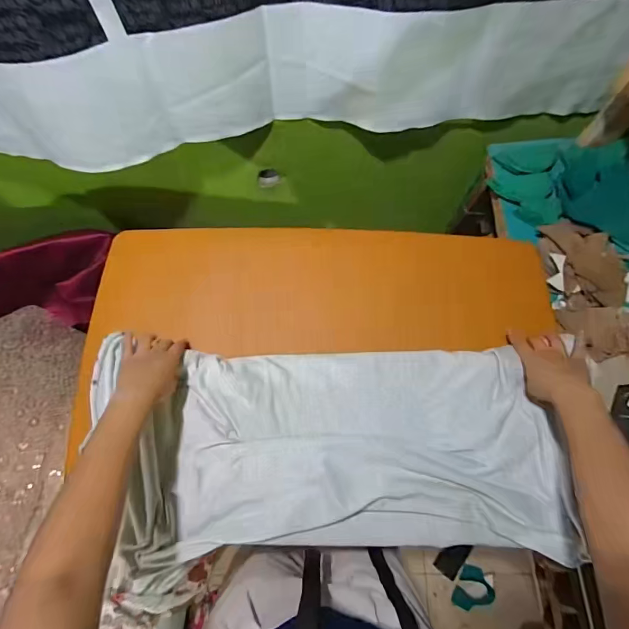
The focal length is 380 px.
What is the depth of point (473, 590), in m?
1.13
